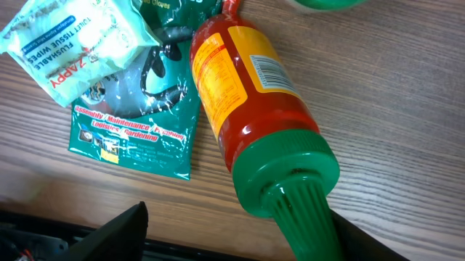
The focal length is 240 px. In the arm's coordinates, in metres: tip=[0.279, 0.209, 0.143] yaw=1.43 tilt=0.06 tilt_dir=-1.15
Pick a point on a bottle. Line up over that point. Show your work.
Bottle: at (280, 159)
Where the gripper would land: (239, 95)
Error right in the picture ~ 0.018 m
Error up in the picture ~ 0.027 m, after correcting for the viewing angle (in raw pixels, the point is below the landing spot)
Picture right, in the arm's axes = (cos(yaw), sin(yaw)) = (cos(1.43), sin(1.43)) = (0.140, 0.990)
Picture up, in the arm's axes = (-sin(yaw), cos(yaw)) = (-0.990, 0.140)
Move = error right * picture right + error up * picture up = 0.018 * (0.140, 0.990) + 0.027 * (-0.990, 0.140) = (-0.024, 0.022) m
Goal = tip + move = (0.279, 0.209) + (-0.024, 0.022) = (0.255, 0.231) m
Length of the move = sqrt((-0.024)**2 + 0.022**2) = 0.033 m
Lined up before moving (within 0.02 m)? 0.033 >= 0.02, so no
